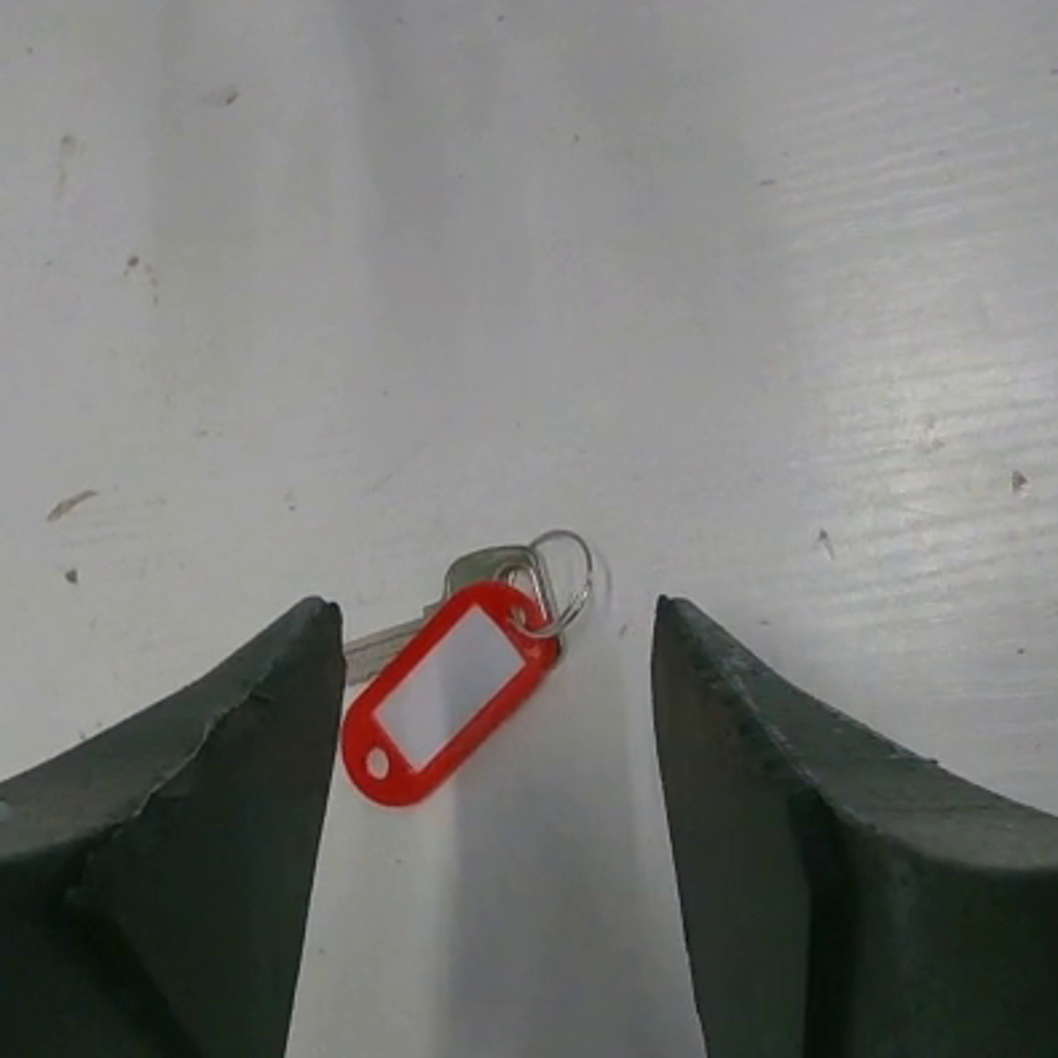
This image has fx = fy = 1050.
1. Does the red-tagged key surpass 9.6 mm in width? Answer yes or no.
yes
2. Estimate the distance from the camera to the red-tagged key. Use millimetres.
188 mm
